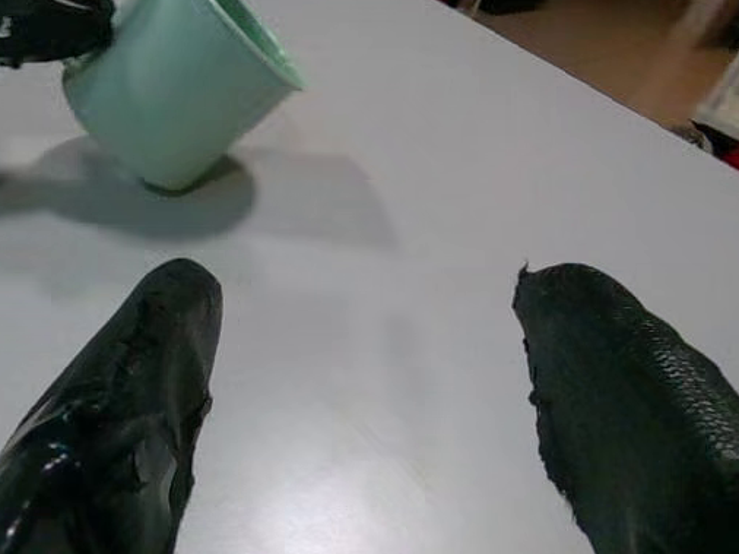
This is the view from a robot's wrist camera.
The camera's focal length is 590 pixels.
Query: So how far away from us is point (8, 265) in this picture, in m? Tell me briefly.
Result: The camera is 0.236 metres from point (8, 265).
Query: From where this photo was taken, how far away is point (319, 396), in m? Tell me briefly.
Result: Point (319, 396) sits about 0.227 metres away.
Query: How much distance separates the camera from point (614, 544), in m? Tell me briefly.
Result: Estimated at 0.075 metres.
